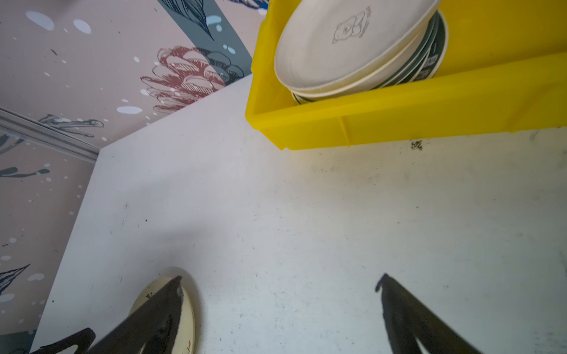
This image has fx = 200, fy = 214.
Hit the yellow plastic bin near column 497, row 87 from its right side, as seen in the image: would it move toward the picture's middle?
yes

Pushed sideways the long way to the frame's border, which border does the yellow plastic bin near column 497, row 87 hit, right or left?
left

